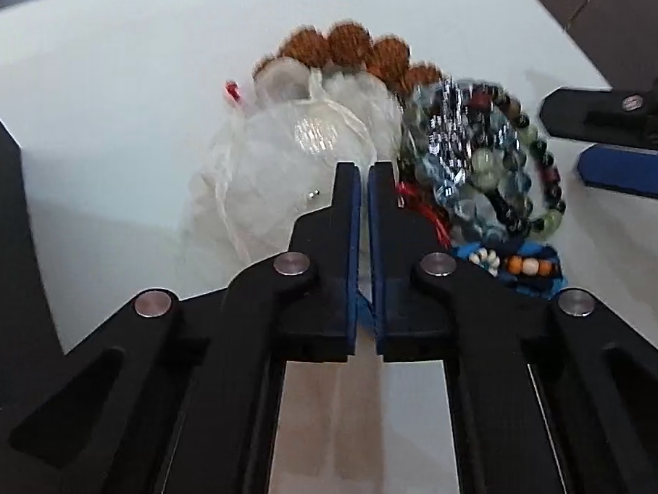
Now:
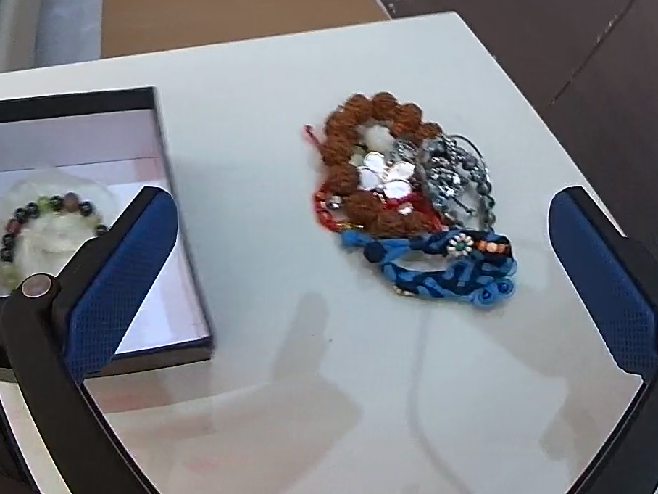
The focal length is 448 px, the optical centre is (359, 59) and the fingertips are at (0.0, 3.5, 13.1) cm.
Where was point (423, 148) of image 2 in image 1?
[414, 103]
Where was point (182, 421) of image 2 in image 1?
out of view
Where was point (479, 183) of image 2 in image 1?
[506, 152]
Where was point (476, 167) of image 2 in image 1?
[500, 129]
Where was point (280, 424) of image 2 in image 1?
out of view
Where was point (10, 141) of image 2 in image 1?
out of view
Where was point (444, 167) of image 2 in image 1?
[449, 133]
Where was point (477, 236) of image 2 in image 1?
[506, 251]
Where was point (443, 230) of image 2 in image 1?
[452, 239]
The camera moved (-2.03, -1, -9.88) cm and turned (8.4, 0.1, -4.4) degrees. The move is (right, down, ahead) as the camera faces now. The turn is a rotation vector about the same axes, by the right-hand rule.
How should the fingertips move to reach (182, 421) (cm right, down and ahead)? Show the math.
Same point in image 1: out of view, so can't triangulate
Depth ≈ 13.4 cm
Right of the camera ≈ -7.7 cm
Down from the camera ≈ 15.5 cm
From the fingertips = (right, down, depth) - fingertips = (-7.7, 15.5, 13.4) - (0.0, 3.5, 13.1) = (-7.7, 12.0, 0.3) cm
Between the fingers? no
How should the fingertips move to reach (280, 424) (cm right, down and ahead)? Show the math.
Same point in image 1: out of view, so can't triangulate
Depth ≈ 14.7 cm
Right of the camera ≈ -3.5 cm
Down from the camera ≈ 16.2 cm
From the fingertips = (right, down, depth) - fingertips = (-3.5, 16.2, 14.7) - (0.0, 3.5, 13.1) = (-3.5, 12.7, 1.6) cm
Between the fingers? no
